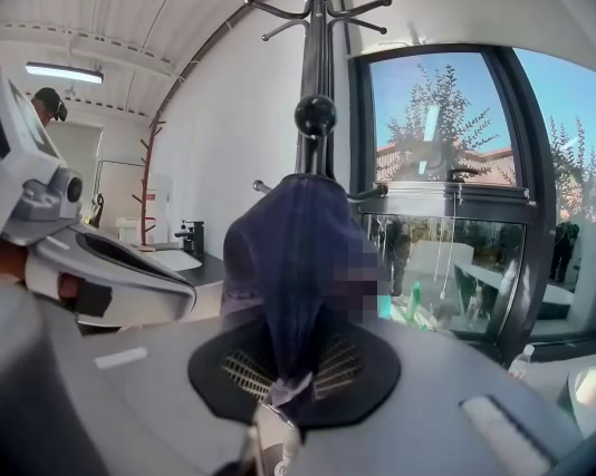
**How far does the spot at column 367, row 163 sit from the spot at column 449, row 249? I need it in millimeters.**
472 mm.

**What's the depth of the spot at column 276, row 136 in this frame? I need it in millimeters.**
546 mm.

**farther from camera: the spot at column 227, row 207 or the spot at column 438, row 222?**
The spot at column 227, row 207.

**What is the depth value of the spot at column 449, row 249? I need it in millimeters.**
527 mm.

